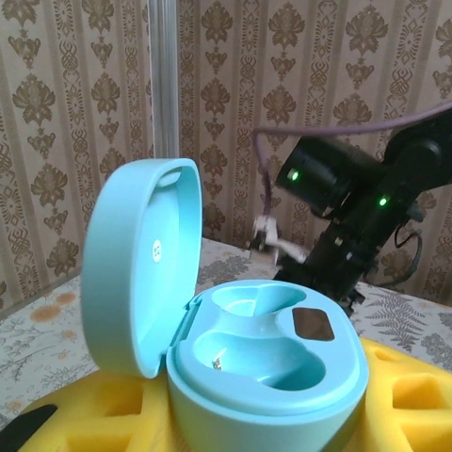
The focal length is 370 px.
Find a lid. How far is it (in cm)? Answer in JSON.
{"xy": [124, 282], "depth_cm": 5.3}
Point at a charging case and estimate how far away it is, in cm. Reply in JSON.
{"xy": [262, 358], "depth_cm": 7.2}
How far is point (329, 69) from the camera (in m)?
0.646
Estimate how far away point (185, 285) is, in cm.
9.8
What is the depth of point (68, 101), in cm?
59.8
